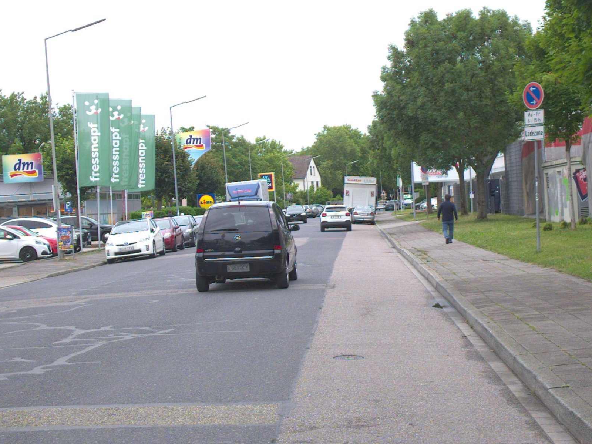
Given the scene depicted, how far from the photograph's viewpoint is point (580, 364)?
1073 cm

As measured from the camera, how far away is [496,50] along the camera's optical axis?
58.7 meters

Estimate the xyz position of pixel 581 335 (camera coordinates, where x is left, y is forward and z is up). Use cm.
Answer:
(-286, 1276, -113)

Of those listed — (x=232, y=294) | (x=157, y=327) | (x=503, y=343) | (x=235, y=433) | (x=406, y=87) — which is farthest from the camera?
(x=406, y=87)

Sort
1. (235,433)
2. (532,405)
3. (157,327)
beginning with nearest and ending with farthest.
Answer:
(235,433) < (532,405) < (157,327)

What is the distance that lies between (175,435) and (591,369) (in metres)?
3.74

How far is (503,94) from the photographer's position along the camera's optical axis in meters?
57.9

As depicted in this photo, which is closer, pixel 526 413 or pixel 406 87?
pixel 526 413

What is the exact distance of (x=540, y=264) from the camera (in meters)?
26.0

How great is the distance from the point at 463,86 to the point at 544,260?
1289 inches

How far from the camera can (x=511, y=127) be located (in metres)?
66.0

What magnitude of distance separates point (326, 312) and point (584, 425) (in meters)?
9.68

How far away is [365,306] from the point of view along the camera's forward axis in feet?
62.2

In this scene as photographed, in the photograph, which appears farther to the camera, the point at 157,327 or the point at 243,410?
the point at 157,327

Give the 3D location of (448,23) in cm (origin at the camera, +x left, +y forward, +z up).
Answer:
(-748, 6214, 966)

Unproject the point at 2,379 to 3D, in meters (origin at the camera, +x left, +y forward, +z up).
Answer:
(2.68, 11.55, -1.42)

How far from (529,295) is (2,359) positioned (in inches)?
320

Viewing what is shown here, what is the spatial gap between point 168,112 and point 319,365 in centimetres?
5400

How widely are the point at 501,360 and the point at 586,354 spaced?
1.32 metres

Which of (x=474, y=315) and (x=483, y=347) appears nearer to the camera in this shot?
(x=483, y=347)

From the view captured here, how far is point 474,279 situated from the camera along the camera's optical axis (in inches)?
889

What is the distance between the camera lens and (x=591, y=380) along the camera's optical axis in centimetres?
970

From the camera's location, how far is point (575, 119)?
38.2 m
